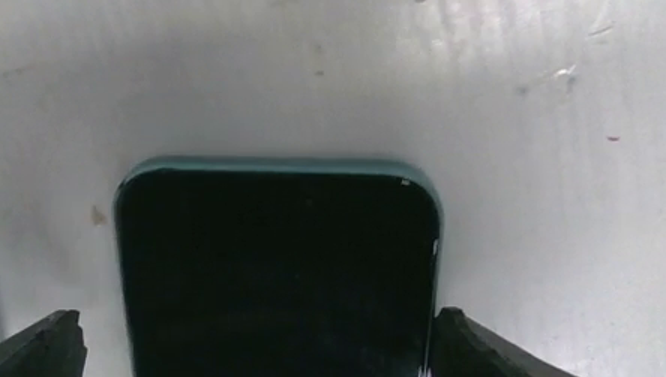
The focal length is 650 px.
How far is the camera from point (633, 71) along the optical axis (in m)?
0.143

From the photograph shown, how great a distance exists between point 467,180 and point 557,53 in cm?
3.2

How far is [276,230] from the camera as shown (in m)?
0.149

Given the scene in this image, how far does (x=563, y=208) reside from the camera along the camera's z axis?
152mm

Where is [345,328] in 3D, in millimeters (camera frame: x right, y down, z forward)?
(3, 34, 158)

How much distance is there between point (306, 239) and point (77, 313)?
0.195 ft

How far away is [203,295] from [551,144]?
3.40 inches

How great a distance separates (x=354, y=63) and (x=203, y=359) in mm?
82

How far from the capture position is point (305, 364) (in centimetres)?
16.1

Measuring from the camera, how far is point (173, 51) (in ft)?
0.462

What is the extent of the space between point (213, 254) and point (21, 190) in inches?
1.95

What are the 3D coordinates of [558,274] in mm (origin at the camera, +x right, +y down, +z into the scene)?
(53, 20, 157)

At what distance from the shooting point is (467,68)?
0.143m

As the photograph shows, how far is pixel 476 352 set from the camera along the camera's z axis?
0.123 m

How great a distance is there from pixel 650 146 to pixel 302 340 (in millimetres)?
89

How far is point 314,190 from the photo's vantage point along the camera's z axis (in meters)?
0.145

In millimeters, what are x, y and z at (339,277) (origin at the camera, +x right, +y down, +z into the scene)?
(1, 21, 153)

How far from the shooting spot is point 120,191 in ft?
0.477
